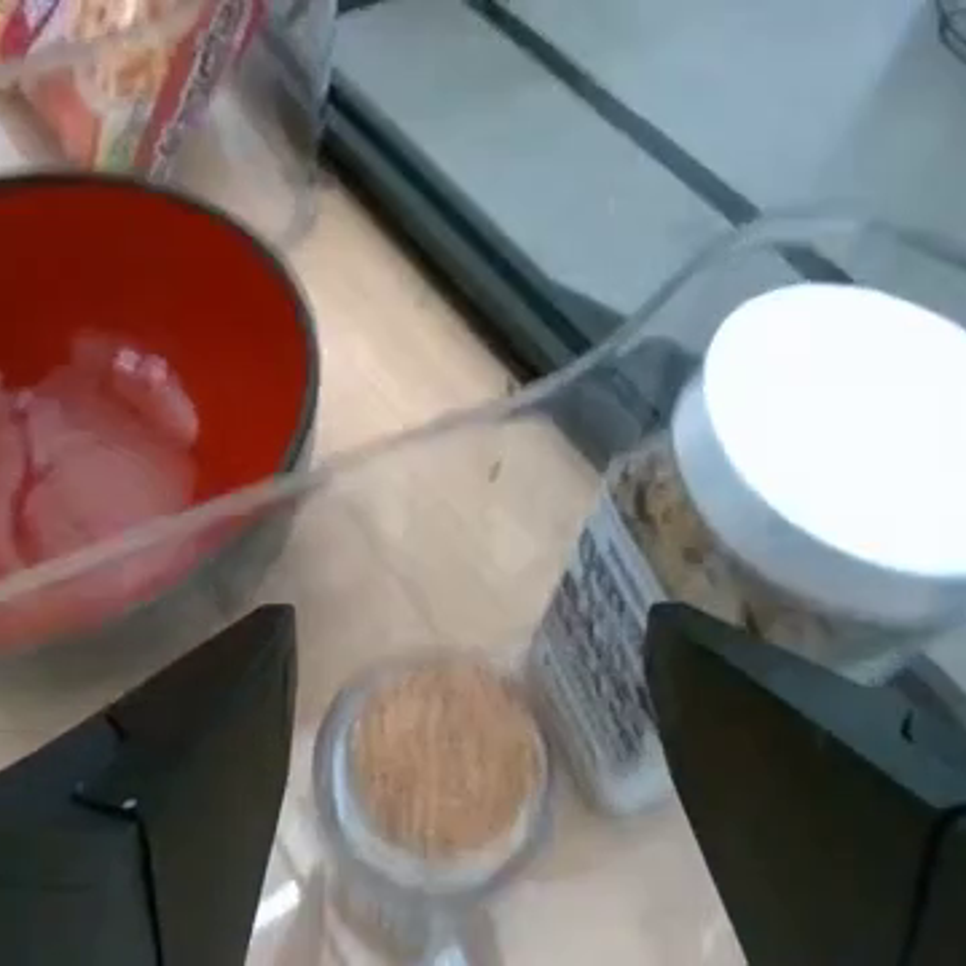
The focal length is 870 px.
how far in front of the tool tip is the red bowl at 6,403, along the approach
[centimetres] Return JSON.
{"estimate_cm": 9.4}
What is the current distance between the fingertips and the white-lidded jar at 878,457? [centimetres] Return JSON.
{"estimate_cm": 5.3}
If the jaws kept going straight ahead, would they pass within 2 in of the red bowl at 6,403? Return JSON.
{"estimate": false}
